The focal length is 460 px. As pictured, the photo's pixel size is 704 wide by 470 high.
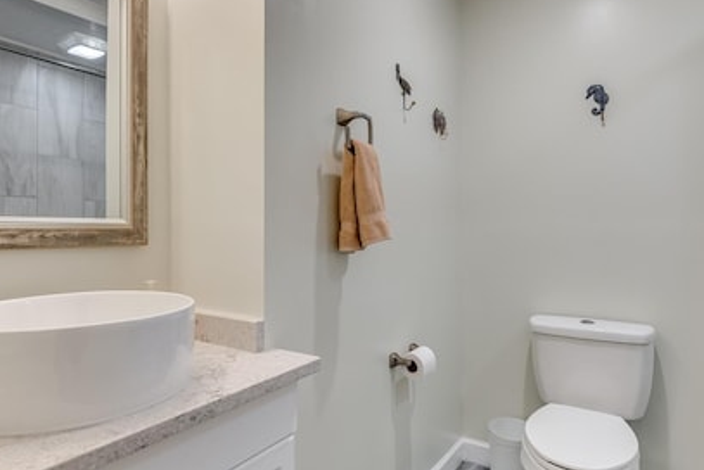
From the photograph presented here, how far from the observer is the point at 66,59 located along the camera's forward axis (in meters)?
1.12

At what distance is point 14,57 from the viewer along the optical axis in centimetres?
103

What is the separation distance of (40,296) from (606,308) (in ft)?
6.69

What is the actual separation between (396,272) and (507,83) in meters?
1.13

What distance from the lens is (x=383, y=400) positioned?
1.65 metres

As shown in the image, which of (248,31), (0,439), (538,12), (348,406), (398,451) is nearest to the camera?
(0,439)

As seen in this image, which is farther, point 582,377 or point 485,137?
point 485,137

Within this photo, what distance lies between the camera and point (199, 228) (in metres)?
1.29

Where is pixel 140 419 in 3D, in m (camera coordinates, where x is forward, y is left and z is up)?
(0.77, 0.36, -0.31)

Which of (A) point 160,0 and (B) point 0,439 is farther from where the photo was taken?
(A) point 160,0

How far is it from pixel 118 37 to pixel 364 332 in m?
1.15

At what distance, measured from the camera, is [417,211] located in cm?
191

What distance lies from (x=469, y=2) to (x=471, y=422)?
6.92ft

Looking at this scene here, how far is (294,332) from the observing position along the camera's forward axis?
1256 millimetres

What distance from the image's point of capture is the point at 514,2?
7.13 feet

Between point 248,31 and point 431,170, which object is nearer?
point 248,31

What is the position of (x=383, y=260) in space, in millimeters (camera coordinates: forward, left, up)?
(1655, -112, -90)

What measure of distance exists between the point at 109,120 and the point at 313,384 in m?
0.92

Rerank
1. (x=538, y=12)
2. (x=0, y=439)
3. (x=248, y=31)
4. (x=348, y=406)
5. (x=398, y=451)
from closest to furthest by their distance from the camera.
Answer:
(x=0, y=439) < (x=248, y=31) < (x=348, y=406) < (x=398, y=451) < (x=538, y=12)

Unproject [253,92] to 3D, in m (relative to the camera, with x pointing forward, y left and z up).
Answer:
(1.17, 0.25, 0.37)

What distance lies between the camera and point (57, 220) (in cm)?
110

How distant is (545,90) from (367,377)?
1.52m

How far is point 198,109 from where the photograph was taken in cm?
129
